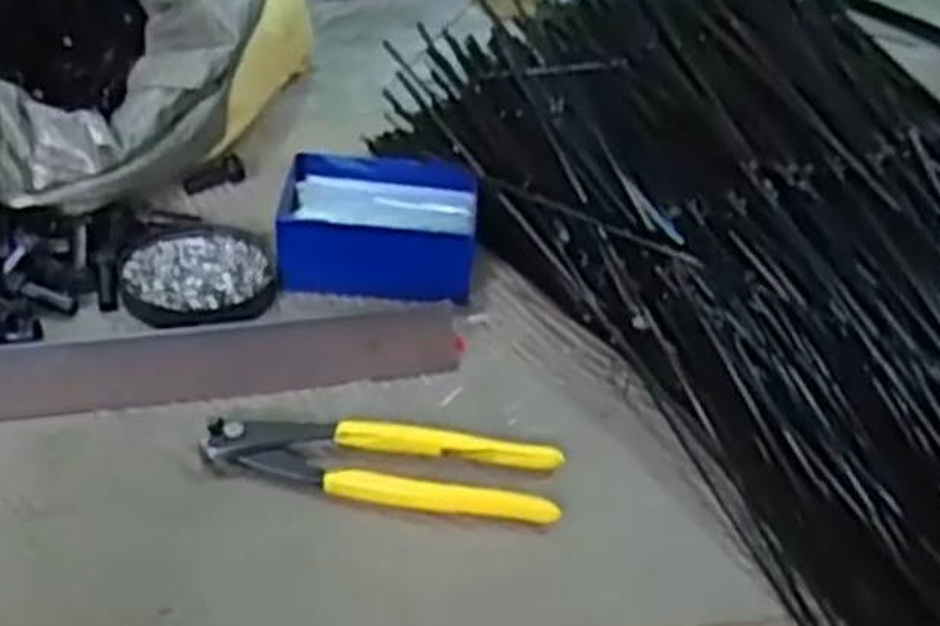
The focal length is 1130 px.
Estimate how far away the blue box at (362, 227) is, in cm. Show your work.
Edges: (273, 227), (476, 227)
Actual span across the line of sight ≈ 11.7 cm
Span in the image = 476 - 273 = 203 px
Distance = focal length · actual span / span in the image = 1130 · 11.7 / 203 = 65.1 cm
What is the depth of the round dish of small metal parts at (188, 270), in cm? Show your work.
Edges: (118, 285), (276, 268)
Actual span across the line of sight ≈ 8.8 cm
Span in the image = √((276 - 118)² + (285 - 268)²) = 159 px
Distance = focal length · actual span / span in the image = 1130 · 8.8 / 159 = 62.5 cm
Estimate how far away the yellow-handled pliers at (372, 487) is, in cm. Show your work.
Edges: (203, 461), (559, 506)
Actual span across the line of sight ≈ 16.5 cm
Span in the image = √((559 - 203)² + (506 - 461)²) = 359 px
Distance = focal length · actual span / span in the image = 1130 · 16.5 / 359 = 51.9 cm
